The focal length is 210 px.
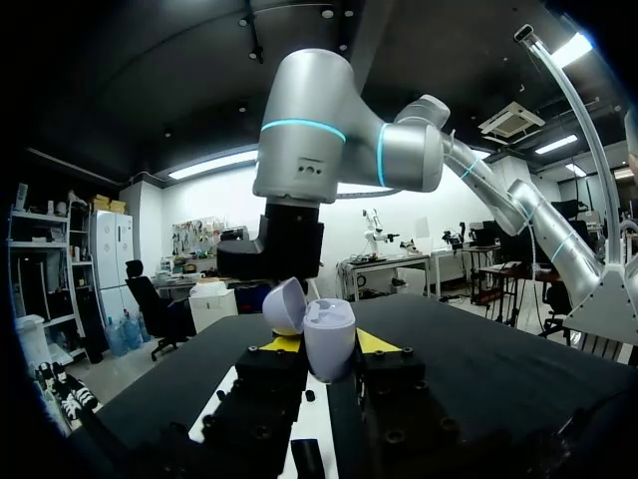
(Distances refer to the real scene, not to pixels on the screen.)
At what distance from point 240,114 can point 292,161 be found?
3.30 meters

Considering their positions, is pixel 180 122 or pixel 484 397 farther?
pixel 180 122

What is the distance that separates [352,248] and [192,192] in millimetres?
2919

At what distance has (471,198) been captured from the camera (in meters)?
3.24

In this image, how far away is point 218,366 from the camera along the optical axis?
0.30 m

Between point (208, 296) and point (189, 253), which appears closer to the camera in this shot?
point (208, 296)

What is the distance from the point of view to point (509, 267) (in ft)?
2.53

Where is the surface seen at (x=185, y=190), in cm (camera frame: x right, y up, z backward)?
(-265.4, 110.1, -298.4)

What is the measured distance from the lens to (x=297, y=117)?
0.17 meters

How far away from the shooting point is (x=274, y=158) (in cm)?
18.3

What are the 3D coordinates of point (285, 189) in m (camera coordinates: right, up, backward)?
(-0.045, 0.058, -0.187)

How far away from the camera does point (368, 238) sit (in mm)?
2791

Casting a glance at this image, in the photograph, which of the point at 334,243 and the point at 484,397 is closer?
the point at 484,397

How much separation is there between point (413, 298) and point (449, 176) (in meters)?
3.55

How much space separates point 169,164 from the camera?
8.293 ft

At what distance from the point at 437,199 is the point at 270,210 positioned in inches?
141.85

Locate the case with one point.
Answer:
(328, 340)

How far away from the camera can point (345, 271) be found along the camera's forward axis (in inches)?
101.54
